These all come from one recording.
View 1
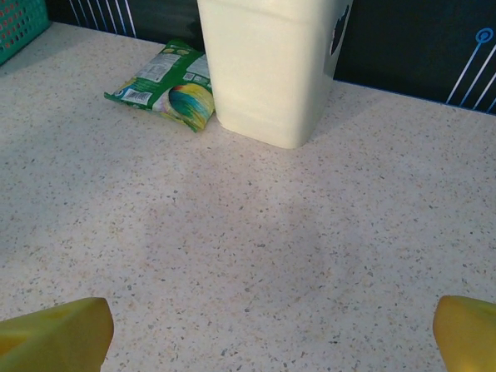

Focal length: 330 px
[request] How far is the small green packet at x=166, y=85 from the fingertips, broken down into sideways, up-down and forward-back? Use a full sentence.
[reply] For the jaws to reach the small green packet at x=166, y=85, they need to travel 5.1 in to the left, 0.5 in up and 14.0 in forward.
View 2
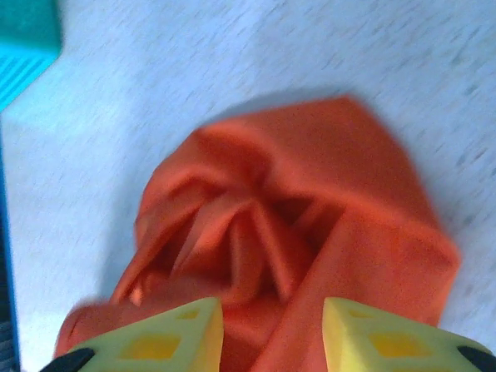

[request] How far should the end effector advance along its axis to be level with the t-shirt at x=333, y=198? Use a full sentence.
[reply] The forward distance from the fingertips along the approach axis to the t-shirt at x=333, y=198 is 3.4 in.
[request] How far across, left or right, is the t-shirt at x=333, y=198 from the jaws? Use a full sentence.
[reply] Lining my fingers up with the t-shirt at x=333, y=198 takes a sideways move of 1.3 in to the right.
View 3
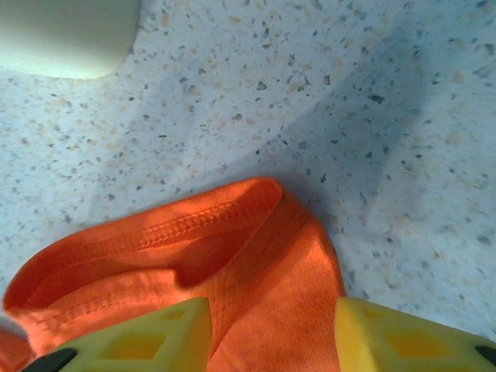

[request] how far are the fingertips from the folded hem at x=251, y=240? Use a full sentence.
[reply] The separation between the fingertips and the folded hem at x=251, y=240 measures 0.9 in.
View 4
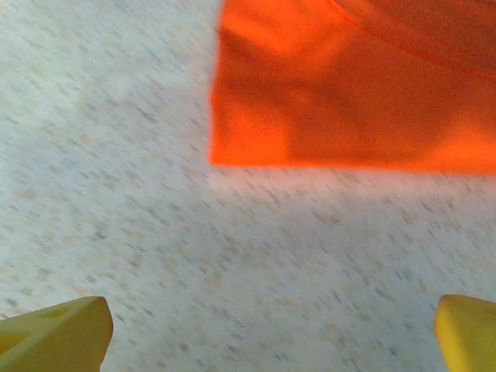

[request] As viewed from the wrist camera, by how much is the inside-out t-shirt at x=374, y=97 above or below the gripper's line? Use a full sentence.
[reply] The gripper's vertical error to the inside-out t-shirt at x=374, y=97, expressed in its own frame, is 1.7 in up.
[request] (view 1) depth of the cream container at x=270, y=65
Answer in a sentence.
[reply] The distance from the camera to the cream container at x=270, y=65 comes out to 11.7 in.
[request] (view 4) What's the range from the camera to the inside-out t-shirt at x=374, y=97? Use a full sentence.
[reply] The camera is separated from the inside-out t-shirt at x=374, y=97 by 6.6 in.
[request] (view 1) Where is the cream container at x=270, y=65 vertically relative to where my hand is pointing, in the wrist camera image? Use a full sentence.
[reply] In end-effector coordinates, the vertical delta from the gripper's pointing axis to the cream container at x=270, y=65 is 1.8 in up.
